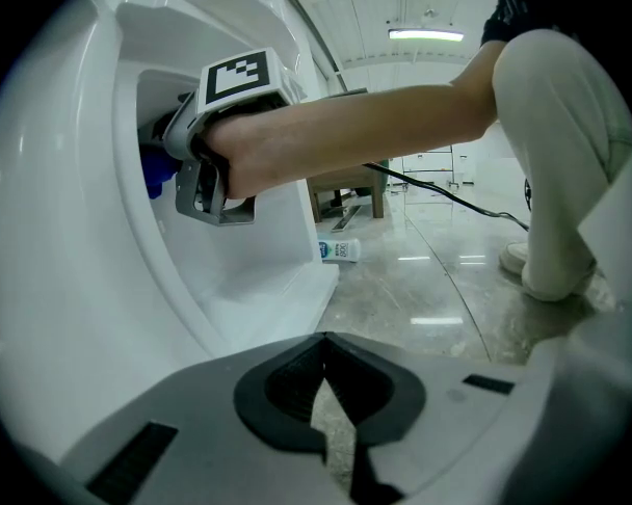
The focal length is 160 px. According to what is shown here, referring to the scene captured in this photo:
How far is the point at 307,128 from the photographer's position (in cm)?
8.4

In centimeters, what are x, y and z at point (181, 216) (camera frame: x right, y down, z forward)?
(-23.9, -6.5, 22.7)

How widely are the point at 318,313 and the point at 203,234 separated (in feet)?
0.850

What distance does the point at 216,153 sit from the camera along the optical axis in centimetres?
10.6

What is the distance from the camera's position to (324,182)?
3.003 feet

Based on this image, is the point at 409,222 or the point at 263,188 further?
the point at 409,222

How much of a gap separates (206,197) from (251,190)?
1.73 inches

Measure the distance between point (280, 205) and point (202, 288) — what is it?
0.218m

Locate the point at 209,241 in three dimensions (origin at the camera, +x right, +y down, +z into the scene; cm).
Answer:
(-21.0, -2.2, 27.6)

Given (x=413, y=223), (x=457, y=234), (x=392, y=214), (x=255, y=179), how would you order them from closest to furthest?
(x=255, y=179) → (x=457, y=234) → (x=413, y=223) → (x=392, y=214)

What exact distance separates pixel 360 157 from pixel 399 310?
258mm

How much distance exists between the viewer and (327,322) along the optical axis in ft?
0.846

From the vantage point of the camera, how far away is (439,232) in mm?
531

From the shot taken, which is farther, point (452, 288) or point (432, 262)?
point (432, 262)

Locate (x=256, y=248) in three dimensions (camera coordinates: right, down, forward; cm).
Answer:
(-13.5, -0.9, 34.2)

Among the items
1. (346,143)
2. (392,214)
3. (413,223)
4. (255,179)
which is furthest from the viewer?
(392,214)

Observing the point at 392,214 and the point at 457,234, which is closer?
the point at 457,234

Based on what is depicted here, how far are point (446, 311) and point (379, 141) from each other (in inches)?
11.28

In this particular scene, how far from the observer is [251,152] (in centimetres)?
9.9

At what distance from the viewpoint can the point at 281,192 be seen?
0.962 feet

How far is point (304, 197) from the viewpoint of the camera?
29.5 cm

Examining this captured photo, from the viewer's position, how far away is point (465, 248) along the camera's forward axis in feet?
1.233

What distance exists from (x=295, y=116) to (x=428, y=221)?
823mm
